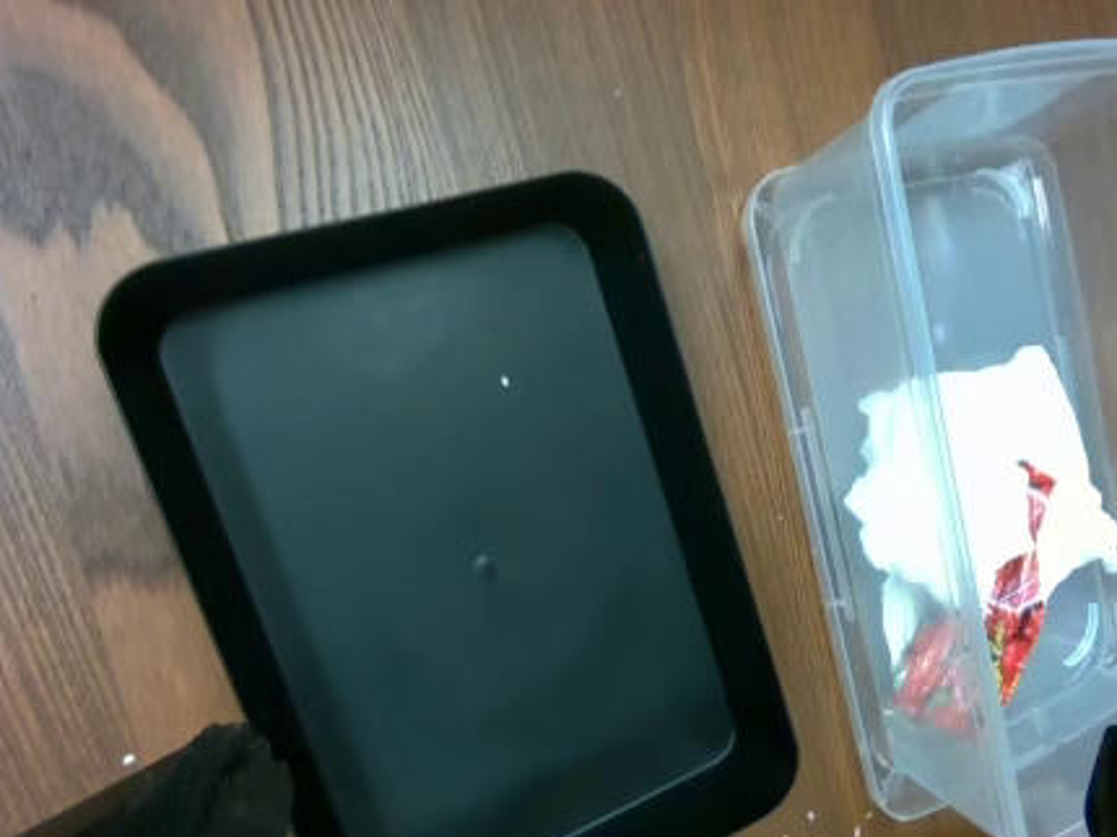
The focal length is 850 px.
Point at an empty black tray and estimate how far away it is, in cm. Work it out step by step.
Position in the image: (455, 523)
Edges: (216, 639), (719, 487)
Span in the image = √((719 − 216)² + (639 − 487)²) = 525 px
Real span ≈ 19.4 cm
Distance from the camera = focal length × real span ÷ span in the image = 850 × 19.4 ÷ 525 = 31.4 cm
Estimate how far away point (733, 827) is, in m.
0.347
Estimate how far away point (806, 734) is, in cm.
40.2
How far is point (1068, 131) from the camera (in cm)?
41.2
